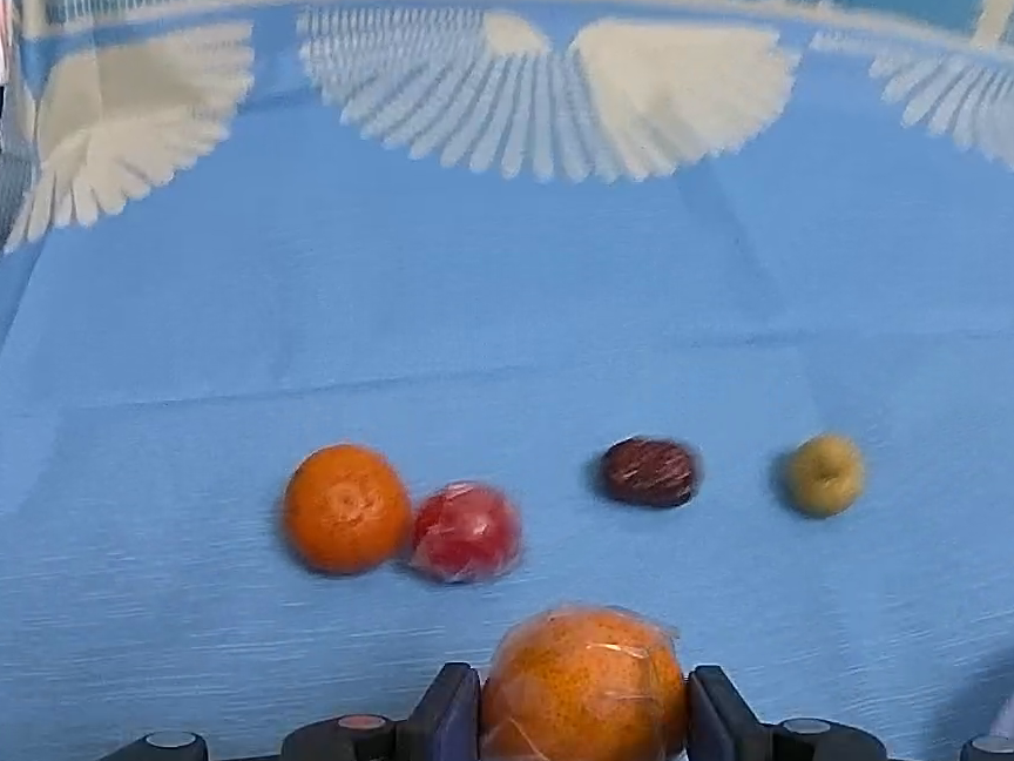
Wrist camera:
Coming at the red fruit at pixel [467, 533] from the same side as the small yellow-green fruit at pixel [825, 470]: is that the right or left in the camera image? right
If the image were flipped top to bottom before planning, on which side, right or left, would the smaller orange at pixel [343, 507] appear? left
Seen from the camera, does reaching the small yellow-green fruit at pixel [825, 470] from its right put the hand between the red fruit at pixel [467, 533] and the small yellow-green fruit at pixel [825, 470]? no
